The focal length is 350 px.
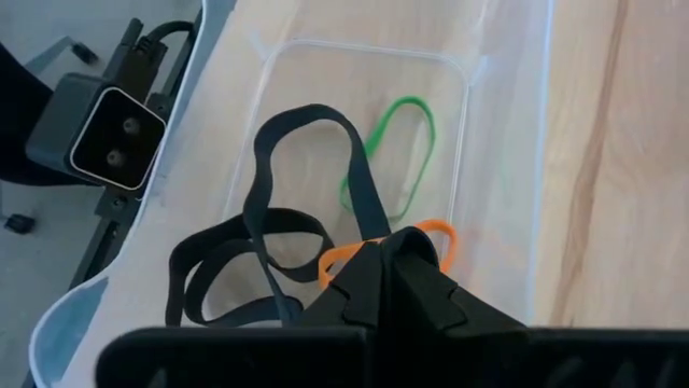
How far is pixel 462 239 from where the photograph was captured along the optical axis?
174 mm

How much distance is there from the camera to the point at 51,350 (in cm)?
17.1

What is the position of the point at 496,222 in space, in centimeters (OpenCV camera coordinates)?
(7.6, 1.4, 17.5)

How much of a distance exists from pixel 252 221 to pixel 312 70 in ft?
0.316

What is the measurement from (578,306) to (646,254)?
0.138 ft

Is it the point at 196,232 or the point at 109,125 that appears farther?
the point at 196,232

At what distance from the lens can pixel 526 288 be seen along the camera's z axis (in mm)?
166

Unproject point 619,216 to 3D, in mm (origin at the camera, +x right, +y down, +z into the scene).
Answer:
(135, 10, 170)

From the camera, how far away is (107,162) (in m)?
0.167

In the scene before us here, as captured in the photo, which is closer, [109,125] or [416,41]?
[109,125]

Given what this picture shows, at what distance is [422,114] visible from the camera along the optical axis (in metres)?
0.192

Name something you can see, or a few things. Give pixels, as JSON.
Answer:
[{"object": "green band", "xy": [401, 140]}, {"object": "wide black rubber band", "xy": [312, 119]}, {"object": "orange band", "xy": [439, 233]}]

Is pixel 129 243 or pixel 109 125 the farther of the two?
pixel 129 243

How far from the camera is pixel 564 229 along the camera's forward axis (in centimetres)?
17.1

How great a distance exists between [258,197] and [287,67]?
82 mm

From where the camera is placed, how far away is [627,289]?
0.532 ft

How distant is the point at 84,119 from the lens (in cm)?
15.5

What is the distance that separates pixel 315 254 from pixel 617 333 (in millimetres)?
146
